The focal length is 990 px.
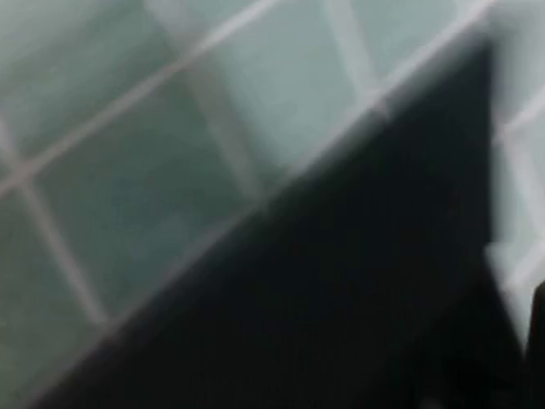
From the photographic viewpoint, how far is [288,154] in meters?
0.248

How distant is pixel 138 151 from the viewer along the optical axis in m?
0.219

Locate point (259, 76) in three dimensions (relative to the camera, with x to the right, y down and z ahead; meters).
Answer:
(-0.003, -0.031, 0.238)

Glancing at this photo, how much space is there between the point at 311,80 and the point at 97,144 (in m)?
0.063

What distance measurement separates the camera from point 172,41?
221mm

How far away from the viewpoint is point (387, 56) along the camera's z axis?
0.870 ft

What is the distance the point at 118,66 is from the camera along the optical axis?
0.213m

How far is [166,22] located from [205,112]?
0.023 meters

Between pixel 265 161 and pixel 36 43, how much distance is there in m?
0.067

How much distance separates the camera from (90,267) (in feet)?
0.703

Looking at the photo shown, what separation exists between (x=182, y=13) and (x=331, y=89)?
5.0 centimetres

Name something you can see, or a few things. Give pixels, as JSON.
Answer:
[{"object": "lid", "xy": [290, 368]}]

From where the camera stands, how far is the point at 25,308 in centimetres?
20.5

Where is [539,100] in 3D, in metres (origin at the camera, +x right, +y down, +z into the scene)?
(0.083, -0.032, 0.309)

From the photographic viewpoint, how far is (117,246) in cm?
21.8
